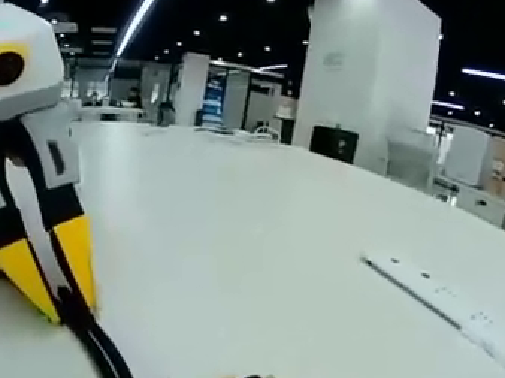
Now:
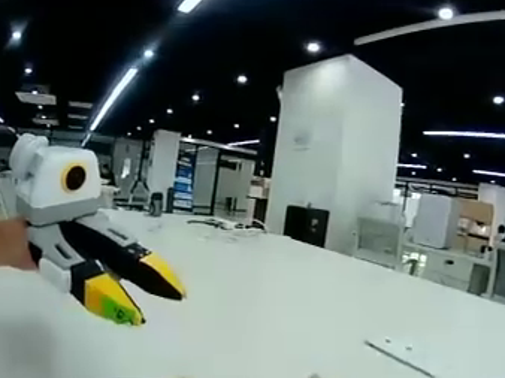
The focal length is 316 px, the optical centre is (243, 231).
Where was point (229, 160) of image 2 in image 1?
[261, 85]
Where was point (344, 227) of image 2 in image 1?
[373, 152]
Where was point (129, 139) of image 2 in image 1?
[157, 63]
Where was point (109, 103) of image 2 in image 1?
[133, 27]
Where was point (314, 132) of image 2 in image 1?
[345, 53]
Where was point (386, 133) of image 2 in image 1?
[421, 62]
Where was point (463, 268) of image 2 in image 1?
[496, 211]
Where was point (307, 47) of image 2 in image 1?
out of view
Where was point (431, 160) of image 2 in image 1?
[468, 101]
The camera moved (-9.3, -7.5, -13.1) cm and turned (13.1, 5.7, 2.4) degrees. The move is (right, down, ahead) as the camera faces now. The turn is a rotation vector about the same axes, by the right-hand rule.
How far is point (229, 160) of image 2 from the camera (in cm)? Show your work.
In image 1: (261, 85)
Lens distortion: too large to triangulate
Estimated depth: about 494.4 cm
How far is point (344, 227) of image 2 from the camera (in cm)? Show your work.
In image 1: (373, 152)
Lens distortion: too large to triangulate
Estimated depth: about 286.3 cm
